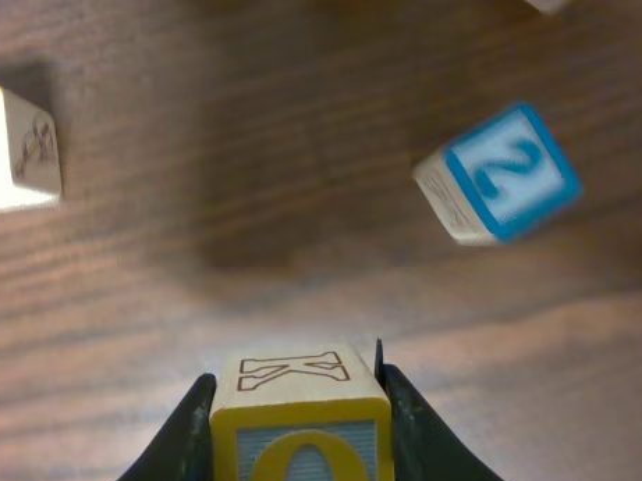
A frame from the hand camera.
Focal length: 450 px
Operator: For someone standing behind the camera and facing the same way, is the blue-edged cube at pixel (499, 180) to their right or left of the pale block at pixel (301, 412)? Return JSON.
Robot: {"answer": "right"}
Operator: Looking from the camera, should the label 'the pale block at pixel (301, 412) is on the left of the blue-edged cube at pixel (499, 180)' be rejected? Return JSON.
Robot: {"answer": "no"}
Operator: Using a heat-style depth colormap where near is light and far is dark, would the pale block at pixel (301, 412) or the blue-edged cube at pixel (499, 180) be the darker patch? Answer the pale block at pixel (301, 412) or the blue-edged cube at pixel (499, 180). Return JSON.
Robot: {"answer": "the blue-edged cube"}
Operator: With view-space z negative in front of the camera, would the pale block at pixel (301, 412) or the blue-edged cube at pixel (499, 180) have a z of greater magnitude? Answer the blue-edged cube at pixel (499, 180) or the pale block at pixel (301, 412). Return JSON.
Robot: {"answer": "the blue-edged cube"}
